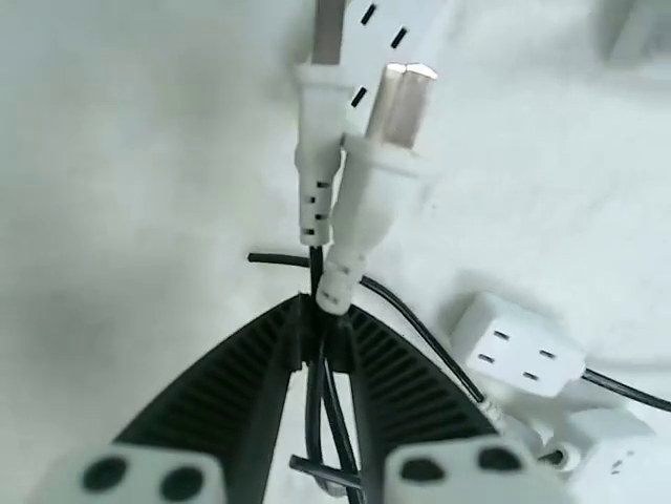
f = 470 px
- Estimate depth: the white outlet strip near x=408, y=21. Measure in centimetres. Number only.
= 16.5
- Tell me the distance between the spot at x=194, y=122 and the spot at x=564, y=88. Measure in centimetres. Number only.
= 13.6
- How far away from the viewer does the spot at x=603, y=267 sit? Measure in centimetres. Number only.
= 19.7
